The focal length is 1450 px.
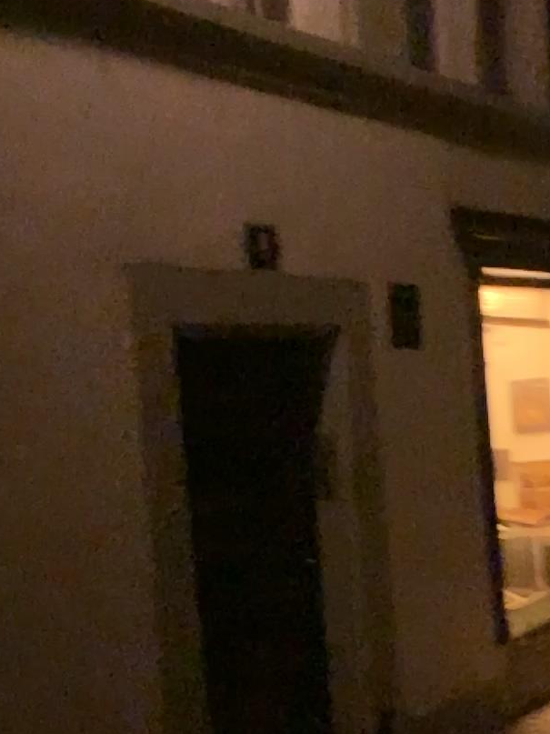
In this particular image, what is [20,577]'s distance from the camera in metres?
4.27

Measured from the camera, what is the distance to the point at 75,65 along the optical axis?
464cm

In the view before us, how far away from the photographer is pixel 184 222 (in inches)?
200

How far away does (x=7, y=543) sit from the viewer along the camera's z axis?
4.23 meters

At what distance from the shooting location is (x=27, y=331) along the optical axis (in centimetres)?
438
